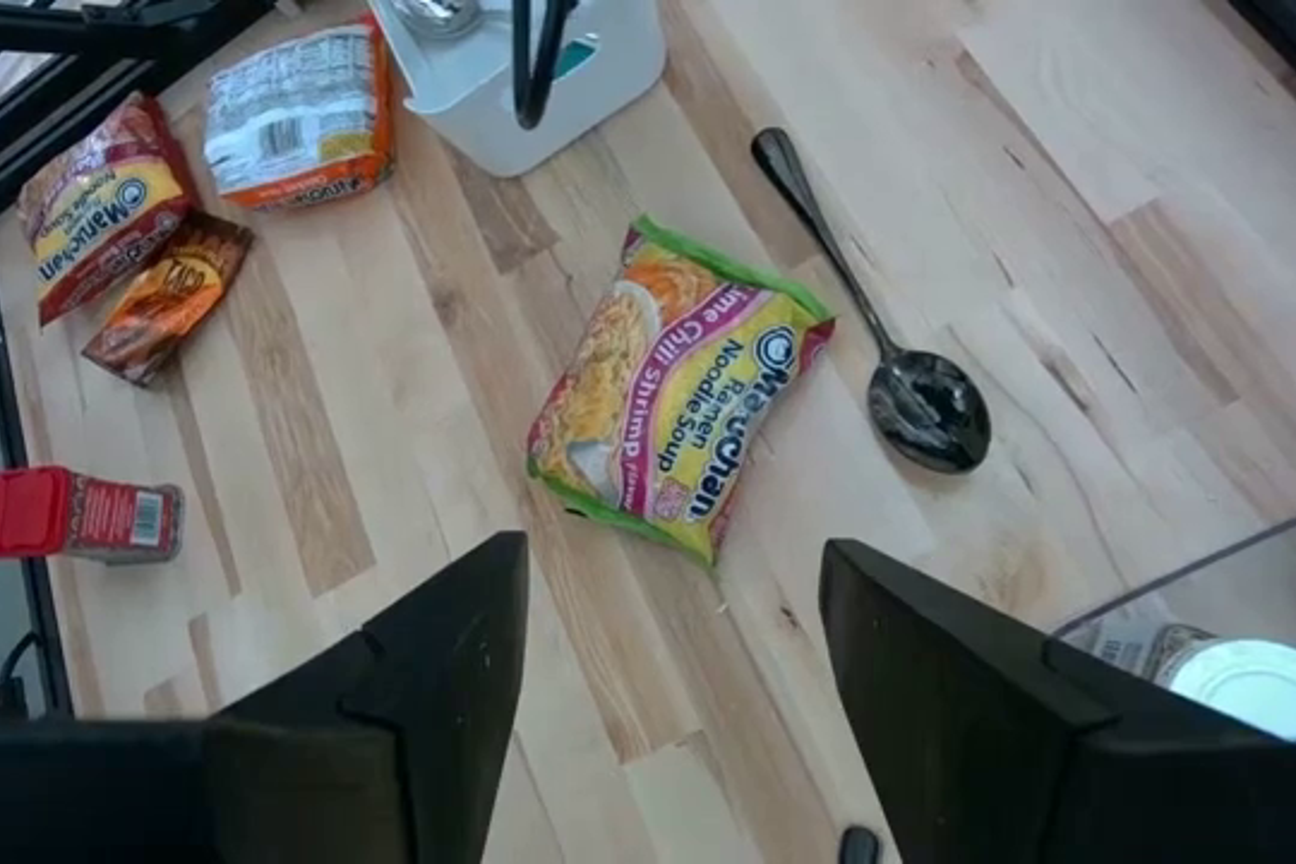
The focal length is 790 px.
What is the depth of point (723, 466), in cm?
34.5
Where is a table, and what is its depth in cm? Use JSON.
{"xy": [1038, 145], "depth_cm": 36.2}
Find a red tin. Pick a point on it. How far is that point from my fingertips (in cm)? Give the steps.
Where the fingertips would meet: pixel (683, 570), depth ≈ 10.9 cm
Red tin: pixel (78, 514), depth ≈ 41.9 cm
Ahead = object depth - fingertip depth = 41.9 - 10.9 = 31.0 cm
Right of the fingertips ≈ -29.7 cm
Down from the fingertips ≈ 2.3 cm
Distance = √(ahead² + right² + down²) = √(31.0² + (-29.7)² + 2.3²) = 43.0 cm
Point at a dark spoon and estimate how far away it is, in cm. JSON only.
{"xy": [930, 411], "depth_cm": 32.8}
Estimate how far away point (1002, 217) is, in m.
0.361
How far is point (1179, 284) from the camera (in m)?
0.332
